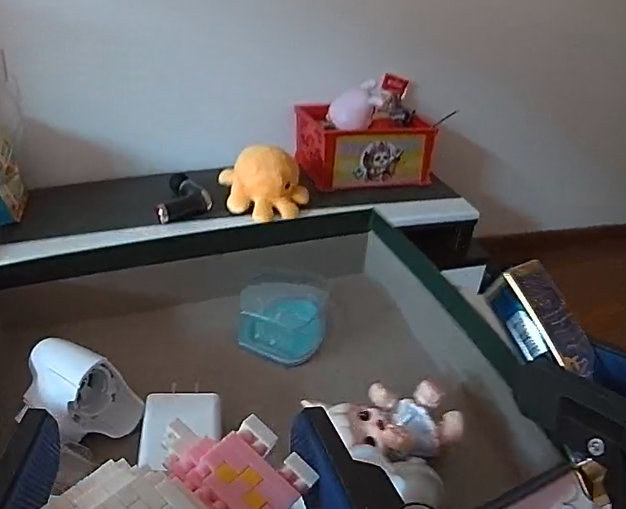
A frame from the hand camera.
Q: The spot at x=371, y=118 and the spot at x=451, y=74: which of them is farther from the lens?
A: The spot at x=451, y=74
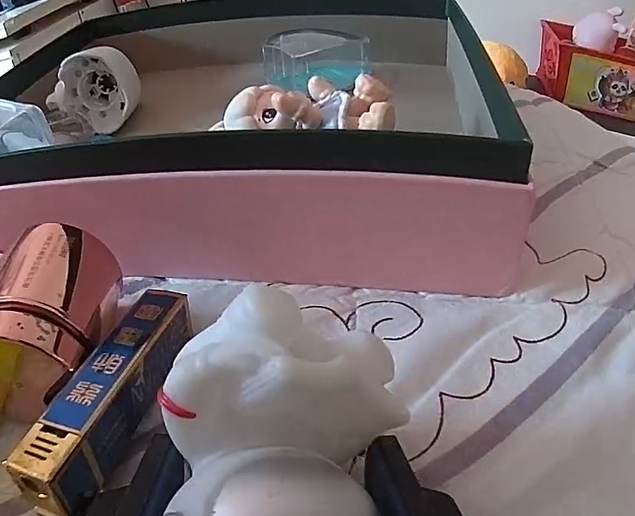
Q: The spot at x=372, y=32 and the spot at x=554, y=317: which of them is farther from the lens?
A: The spot at x=372, y=32
